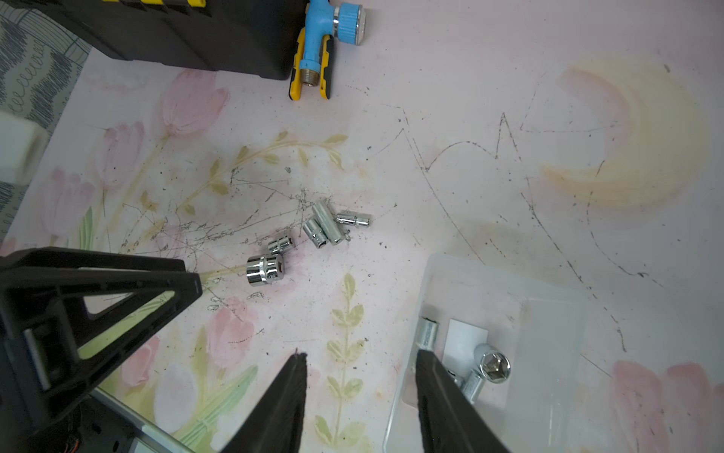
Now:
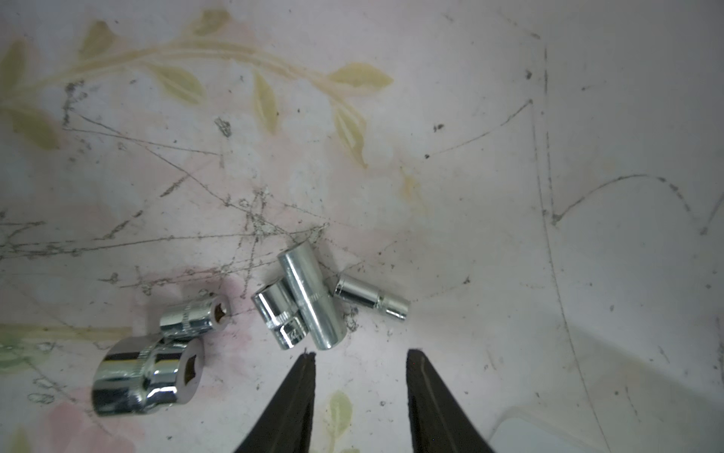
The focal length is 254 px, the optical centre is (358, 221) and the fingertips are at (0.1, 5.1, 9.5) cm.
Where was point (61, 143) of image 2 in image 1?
[229, 191]
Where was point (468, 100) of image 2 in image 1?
[378, 135]
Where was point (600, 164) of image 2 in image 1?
[439, 143]
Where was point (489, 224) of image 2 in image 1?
[399, 178]
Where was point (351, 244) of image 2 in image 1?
[342, 201]
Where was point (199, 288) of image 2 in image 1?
[281, 235]
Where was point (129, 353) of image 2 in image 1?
[256, 258]
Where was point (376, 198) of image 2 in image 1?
[349, 180]
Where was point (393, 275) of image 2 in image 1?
[362, 211]
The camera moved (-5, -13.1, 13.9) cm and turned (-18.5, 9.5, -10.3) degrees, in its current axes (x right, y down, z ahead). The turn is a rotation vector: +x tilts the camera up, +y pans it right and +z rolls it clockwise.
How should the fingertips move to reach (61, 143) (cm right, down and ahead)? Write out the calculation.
In image 1: (229, 191)
Lens distortion: small
Corrected for the turn = (229, 191) rotated by (18.5, -9.5, 10.3) degrees = (168, 58)
Disparity in x = 168 − 61 = 107 px
Pixels from centre = 168 − 358 = -190 px
Depth = (focal length × move right − pixels from centre × move ahead) ÷ disparity = (254 × (-5) − (-190) × 13.9) ÷ 107 = (-1270 − (-2641)) ÷ 107 = 1371 ÷ 107 = 12.8 cm
Right of the camera ≈ -15.0 cm
Down from the camera ≈ -3.7 cm
From the fingertips = (right, down, depth) − fingertips = (-15.0, -3.7, 12.8) − (0.1, 5.1, 9.5) = (-15.1, -8.8, 3.3) cm
If I closed now, would that point be between the fingertips? no
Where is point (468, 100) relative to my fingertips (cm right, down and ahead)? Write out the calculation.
In image 1: (378, 135)
Lens distortion: small
Corrected for the turn = (378, 135) rotated by (18.5, -9.5, 10.3) degrees = (362, 32)
Disparity in x = 362 − 468 = -106 px
Pixels from centre = 362 − 358 = 4 px
Depth = (focal length × move right − pixels from centre × move ahead) ÷ disparity = (254 × (-5) − 4 × 13.9) ÷ (-106) = (-1270 − 55.6) ÷ (-106) = -1325.6 ÷ (-106) = 12.5 cm
Right of the camera ≈ 5.4 cm
Down from the camera ≈ -5.5 cm
From the fingertips = (right, down, depth) − fingertips = (5.4, -5.5, 12.5) − (0.1, 5.1, 9.5) = (5.3, -10.6, 3.0) cm
If I closed now, would that point be between the fingertips? no
